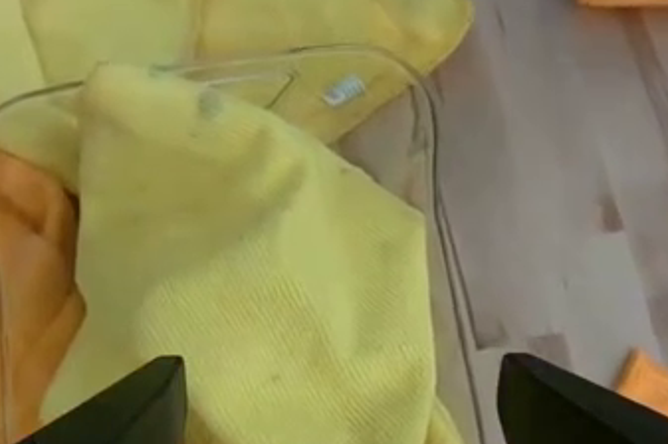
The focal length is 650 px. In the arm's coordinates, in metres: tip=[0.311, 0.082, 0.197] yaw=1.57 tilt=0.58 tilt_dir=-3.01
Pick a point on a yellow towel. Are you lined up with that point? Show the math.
Yellow towel: at (242, 304)
Going straight down, the gripper lands at: (359, 406)
Gap right in the picture: about -0.037 m
Gap up in the picture: about 0.032 m
Picture right, in the arm's axes = (cos(yaw), sin(yaw)) = (cos(1.57), sin(1.57)) = (0.001, 1.000)
Picture up, in the arm's axes = (-sin(yaw), cos(yaw)) = (-1.000, 0.001)
Move = gap right * picture right + gap up * picture up = -0.037 * (0.001, 1.000) + 0.032 * (-1.000, 0.001) = (-0.032, -0.037) m
Goal = tip + move = (0.311, 0.082) + (-0.032, -0.037) = (0.279, 0.045) m
Length of the move = sqrt((-0.032)^2 + (-0.037)^2) = 0.049 m
Lined up (within 0.02 m)? 0.049 >= 0.02, so no
